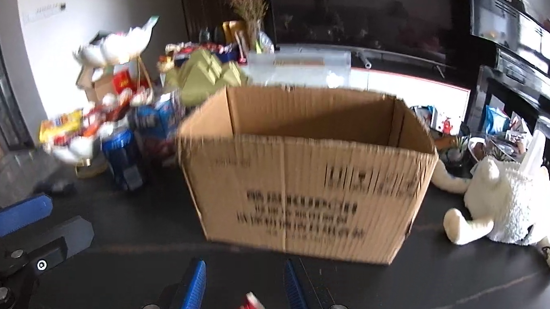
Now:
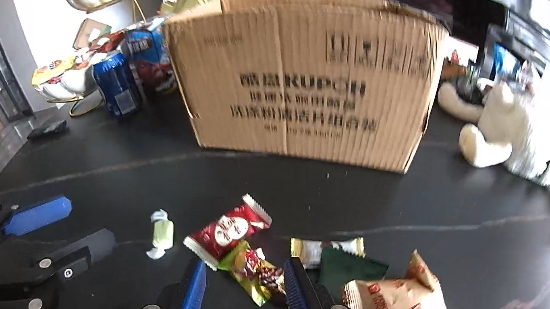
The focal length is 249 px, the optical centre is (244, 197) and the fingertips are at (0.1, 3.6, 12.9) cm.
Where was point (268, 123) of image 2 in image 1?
[270, 229]
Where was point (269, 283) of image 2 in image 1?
out of view
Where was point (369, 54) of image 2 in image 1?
[363, 182]
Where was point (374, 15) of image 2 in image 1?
[372, 149]
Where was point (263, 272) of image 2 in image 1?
out of view
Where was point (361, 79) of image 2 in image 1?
[354, 200]
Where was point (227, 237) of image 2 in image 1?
out of view
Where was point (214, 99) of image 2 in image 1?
[222, 206]
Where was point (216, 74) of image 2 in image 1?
[225, 188]
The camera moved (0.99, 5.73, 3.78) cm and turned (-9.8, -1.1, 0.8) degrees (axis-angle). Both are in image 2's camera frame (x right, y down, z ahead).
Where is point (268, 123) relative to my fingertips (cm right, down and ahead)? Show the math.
Same point in image 1: (270, 229)
Lens distortion: small
Corrected for the turn = (270, 229) rotated by (9.8, 1.1, -0.8) degrees = (275, 186)
Shift in y = 186 - 123 = 63 px
Pixels from centre = 186 - 197 = -11 px
Depth = (focal length * move down - pixels from centre * move ahead) / shift = (249 * 5.73 - (-11) * 3.78) / 63 = (1426.77 - (-41.58)) / 63 = 1468.35 / 63 = 23.3 cm
Right of the camera ~ 2.3 cm
Down from the camera ~ -7.1 cm
From the fingertips = (right, down, depth) - fingertips = (2.3, -7.1, 23.3) - (0.1, 3.6, 12.9) = (2.2, -10.7, 10.4) cm
Between the fingers? no
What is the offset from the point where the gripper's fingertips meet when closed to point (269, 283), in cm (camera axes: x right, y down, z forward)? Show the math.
Same point in image 1: out of view, so can't triangulate
Depth by eye ~ 15.8 cm
Right of the camera ~ 1.6 cm
Down from the camera ~ 5.8 cm
From the fingertips = (right, down, depth) - fingertips = (1.6, 5.8, 15.8) - (0.1, 3.6, 12.9) = (1.5, 2.2, 2.9) cm
Between the fingers? no
